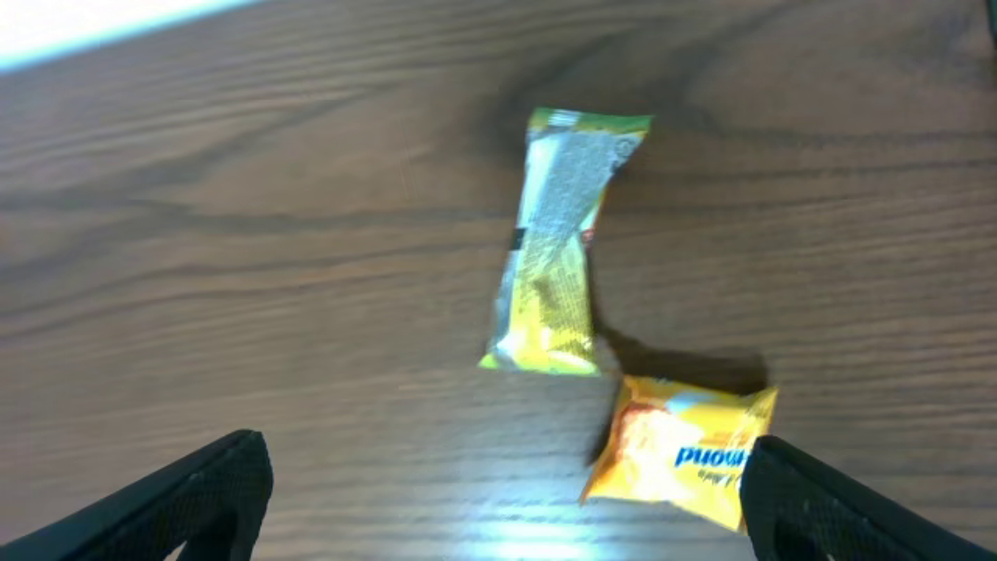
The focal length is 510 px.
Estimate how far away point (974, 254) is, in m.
0.210
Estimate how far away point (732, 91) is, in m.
0.230
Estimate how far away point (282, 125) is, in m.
0.270
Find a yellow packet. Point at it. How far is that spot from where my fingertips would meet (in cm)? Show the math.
Where the fingertips would meet: pixel (497, 460), depth ≈ 9.5 cm
Yellow packet: pixel (687, 427), depth ≈ 20.0 cm
Forward = object depth - fingertip depth = 20.0 - 9.5 = 10.5 cm
Right of the fingertips ≈ 7.4 cm
Down from the fingertips ≈ 2.4 cm
Total distance = √(forward² + right² + down²) = √(10.5² + 7.4² + 2.4²) = 13.1 cm
